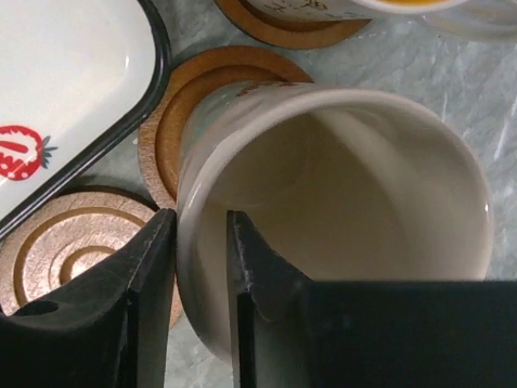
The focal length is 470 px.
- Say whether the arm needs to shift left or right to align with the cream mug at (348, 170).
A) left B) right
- B
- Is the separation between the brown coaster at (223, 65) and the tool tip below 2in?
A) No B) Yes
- A
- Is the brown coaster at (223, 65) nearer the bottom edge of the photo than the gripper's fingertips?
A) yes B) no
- B
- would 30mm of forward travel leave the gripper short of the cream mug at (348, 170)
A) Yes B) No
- A
